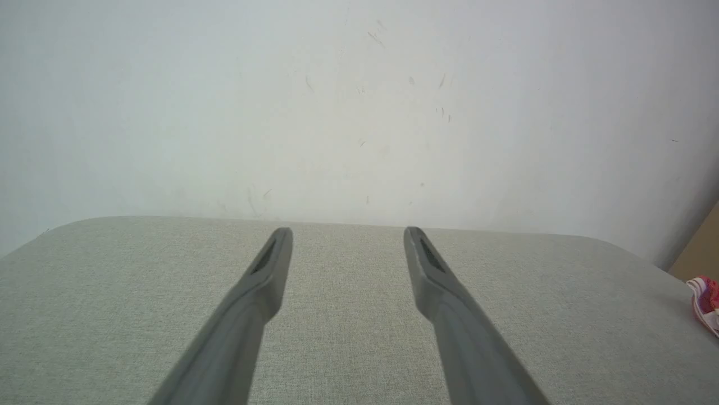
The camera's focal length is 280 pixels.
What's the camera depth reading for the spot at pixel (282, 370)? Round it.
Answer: 9 inches
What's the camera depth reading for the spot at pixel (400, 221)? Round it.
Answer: 27 inches
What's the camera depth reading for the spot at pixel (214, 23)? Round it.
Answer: 19 inches
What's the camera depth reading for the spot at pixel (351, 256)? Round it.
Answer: 15 inches
